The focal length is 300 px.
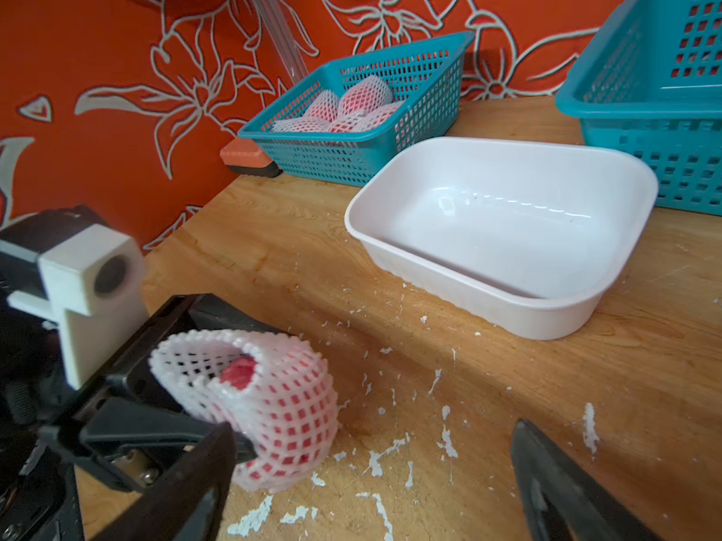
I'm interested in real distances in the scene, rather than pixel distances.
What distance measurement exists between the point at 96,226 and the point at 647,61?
0.552 meters

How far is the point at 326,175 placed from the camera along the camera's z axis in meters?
0.511

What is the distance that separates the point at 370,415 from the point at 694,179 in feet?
1.011

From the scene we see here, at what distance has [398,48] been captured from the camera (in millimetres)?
512

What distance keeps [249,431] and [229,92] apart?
2.556ft

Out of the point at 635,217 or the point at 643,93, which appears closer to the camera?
the point at 635,217

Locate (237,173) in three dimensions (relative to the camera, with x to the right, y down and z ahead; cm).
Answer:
(-31.1, -22.9, 77.6)

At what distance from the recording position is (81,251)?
167 millimetres

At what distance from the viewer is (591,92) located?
0.263 metres

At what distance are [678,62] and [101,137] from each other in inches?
35.49

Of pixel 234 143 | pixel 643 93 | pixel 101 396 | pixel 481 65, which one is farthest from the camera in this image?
pixel 234 143

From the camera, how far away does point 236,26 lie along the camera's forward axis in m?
0.698

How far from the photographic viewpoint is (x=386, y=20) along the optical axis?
571 millimetres

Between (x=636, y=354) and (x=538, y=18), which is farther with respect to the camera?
(x=538, y=18)

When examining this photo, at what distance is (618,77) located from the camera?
29.4cm

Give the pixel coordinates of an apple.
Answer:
(238,372)

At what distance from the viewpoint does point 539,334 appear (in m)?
0.219

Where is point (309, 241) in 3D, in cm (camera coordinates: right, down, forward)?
(-7.4, -4.1, 44.7)
